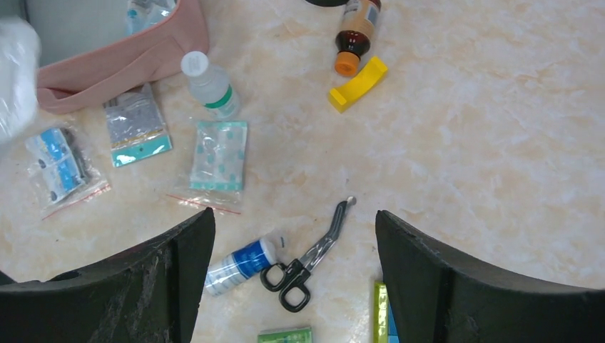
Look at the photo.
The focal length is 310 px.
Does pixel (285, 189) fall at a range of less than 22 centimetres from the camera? No
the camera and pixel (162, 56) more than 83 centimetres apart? No
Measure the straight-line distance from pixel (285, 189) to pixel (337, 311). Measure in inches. Roughly 6.0 inches in a straight line.
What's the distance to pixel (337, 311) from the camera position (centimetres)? The camera is 34.5 centimetres from pixel (337, 311).
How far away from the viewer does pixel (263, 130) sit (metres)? The camera is 0.396 metres from pixel (263, 130).
